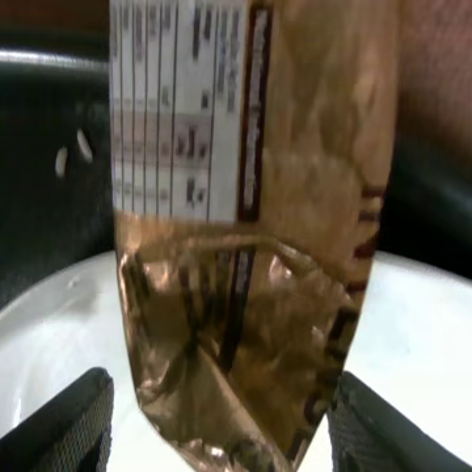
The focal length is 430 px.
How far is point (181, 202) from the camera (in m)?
0.064
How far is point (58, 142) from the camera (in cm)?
9.9
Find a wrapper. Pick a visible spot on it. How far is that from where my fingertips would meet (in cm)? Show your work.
Where the fingertips would meet: at (216, 391), depth: about 9.5 cm
Wrapper: at (255, 80), depth: about 5.7 cm
Forward = object depth - fingertip depth = 5.7 - 9.5 = -3.8 cm
Right of the fingertips: about 0.5 cm
Down from the fingertips: about -5.6 cm
Distance = sqrt(forward^2 + right^2 + down^2) = sqrt((-3.8)^2 + 0.5^2 + (-5.6)^2) = 6.8 cm
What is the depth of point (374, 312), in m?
0.095
